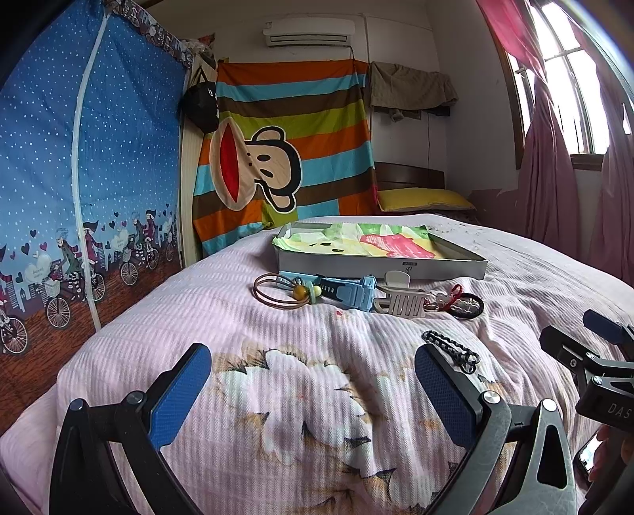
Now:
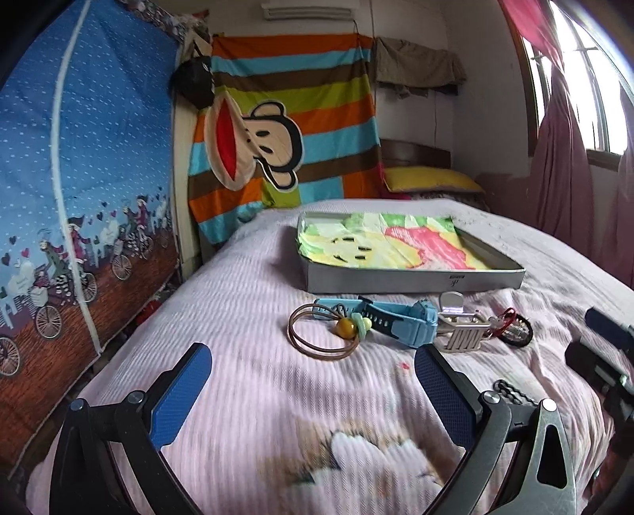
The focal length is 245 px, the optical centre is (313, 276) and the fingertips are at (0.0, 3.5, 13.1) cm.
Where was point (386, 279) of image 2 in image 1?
[343, 264]
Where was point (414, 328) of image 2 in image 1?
[353, 291]
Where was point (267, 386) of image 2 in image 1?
[230, 317]
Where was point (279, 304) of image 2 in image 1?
[252, 277]
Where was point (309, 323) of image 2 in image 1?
[272, 288]
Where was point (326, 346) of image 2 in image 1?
[280, 299]
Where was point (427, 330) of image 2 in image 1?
[364, 293]
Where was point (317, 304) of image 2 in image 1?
[280, 275]
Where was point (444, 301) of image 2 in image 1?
[390, 278]
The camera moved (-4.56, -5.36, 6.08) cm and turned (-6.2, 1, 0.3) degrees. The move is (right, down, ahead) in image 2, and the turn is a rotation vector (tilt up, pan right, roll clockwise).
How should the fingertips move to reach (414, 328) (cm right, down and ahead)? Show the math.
Same point in image 1: (353, 291)
Lens distortion: too large to triangulate
Estimated depth: about 18.3 cm
Right of the camera: about 8.2 cm
Down from the camera: about 4.2 cm
From the fingertips = (right, down, depth) - fingertips = (8.2, 4.2, 18.3) - (0.0, 3.5, 13.1) = (8.2, 0.7, 5.2) cm
Between the fingers? no
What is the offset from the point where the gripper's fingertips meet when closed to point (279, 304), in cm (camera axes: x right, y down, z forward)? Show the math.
Same point in image 1: (252, 277)
Lens distortion: small
With the camera's turn undone = (252, 277) rotated by (6.2, -1, -0.3) degrees = (247, 251)
Shift in y = 251 - 304 = -53 px
Pixels from centre = 251 - 276 = -25 px
Depth = (focal length * move down - pixels from centre * move ahead) / shift = (245 * (-5.36) - (-25) * 6.08) / (-53) = (-1313.2 - (-152)) / (-53) = -1161.2 / (-53) = 21.9 cm
Right of the camera = (x - centre x) * depth / focal length = (279 - 313) * 21.9 / 245 = -3.0 cm
Down from the camera = (y - centre y) * depth / focal length = (304 - 276) * 21.9 / 245 = 2.5 cm
From the fingertips = (right, down, depth) - fingertips = (-3.0, 2.5, 21.9) - (0.0, 3.5, 13.1) = (-3.0, -1.0, 8.8) cm
Between the fingers? no
